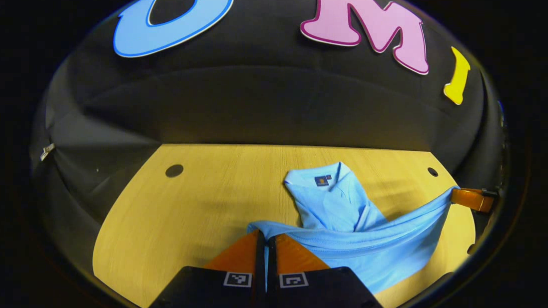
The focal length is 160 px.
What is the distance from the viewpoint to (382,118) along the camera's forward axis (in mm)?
353

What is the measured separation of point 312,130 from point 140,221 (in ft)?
1.576

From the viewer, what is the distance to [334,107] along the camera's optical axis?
0.334 meters

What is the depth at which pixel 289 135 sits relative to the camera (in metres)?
0.414

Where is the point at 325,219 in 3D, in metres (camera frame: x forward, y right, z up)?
(0.257, 0.095, -0.133)

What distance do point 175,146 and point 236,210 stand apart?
33.9 cm

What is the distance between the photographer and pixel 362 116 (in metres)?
0.352

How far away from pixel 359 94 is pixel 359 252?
1.153ft

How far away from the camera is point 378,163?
1.340ft

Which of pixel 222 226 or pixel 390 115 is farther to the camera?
pixel 390 115

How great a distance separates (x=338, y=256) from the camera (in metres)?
0.178

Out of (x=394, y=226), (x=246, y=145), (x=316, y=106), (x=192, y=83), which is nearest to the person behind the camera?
(x=394, y=226)

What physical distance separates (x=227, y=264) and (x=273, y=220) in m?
0.194

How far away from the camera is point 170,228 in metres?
0.222

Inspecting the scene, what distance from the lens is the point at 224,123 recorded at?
37.5cm

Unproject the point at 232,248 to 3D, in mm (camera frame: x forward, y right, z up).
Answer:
(99, -31, -81)

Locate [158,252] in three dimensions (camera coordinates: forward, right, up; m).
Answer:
(0.173, -0.203, -0.195)

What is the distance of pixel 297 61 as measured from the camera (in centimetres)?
24.9

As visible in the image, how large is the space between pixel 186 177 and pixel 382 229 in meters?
0.445

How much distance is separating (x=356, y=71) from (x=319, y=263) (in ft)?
1.141

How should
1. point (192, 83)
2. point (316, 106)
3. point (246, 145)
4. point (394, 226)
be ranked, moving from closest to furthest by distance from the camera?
point (394, 226)
point (192, 83)
point (316, 106)
point (246, 145)

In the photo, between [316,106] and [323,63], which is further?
[316,106]

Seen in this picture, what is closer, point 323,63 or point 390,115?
point 323,63
